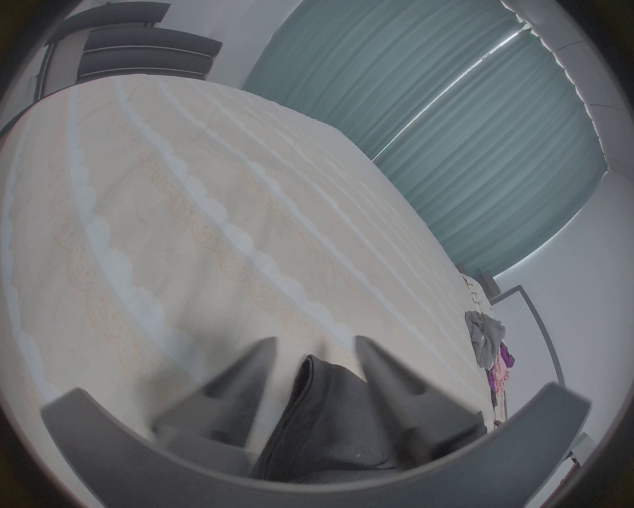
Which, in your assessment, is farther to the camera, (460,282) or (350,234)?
(460,282)

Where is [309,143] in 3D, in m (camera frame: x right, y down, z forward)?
(-0.016, -0.264, 0.365)

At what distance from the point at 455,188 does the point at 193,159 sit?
5.728 ft

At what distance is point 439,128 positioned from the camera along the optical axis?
1000 mm

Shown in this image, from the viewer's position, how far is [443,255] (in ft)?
2.869

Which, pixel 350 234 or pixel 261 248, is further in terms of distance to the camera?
pixel 350 234

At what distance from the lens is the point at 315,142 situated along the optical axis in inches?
15.94

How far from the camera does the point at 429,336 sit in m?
0.230

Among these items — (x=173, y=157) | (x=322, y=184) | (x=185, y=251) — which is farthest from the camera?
(x=322, y=184)

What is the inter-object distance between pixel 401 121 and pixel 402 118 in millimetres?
25

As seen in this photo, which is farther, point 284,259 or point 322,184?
point 322,184

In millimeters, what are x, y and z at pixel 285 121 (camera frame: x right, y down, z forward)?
(-79, -341, 372)

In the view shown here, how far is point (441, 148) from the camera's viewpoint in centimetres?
107.0

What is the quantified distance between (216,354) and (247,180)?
0.511 feet

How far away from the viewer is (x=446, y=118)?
92.9cm

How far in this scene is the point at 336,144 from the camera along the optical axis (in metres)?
0.587

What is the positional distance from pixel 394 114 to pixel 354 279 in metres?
1.615

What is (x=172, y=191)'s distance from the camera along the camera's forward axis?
3.98 inches

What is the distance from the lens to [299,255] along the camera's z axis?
0.153 m

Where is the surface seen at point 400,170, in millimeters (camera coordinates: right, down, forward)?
(726, -722, 1302)

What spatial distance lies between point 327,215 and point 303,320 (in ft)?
0.472

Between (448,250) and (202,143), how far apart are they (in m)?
1.956

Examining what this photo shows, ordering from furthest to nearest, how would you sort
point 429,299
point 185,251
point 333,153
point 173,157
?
point 333,153 → point 429,299 → point 173,157 → point 185,251
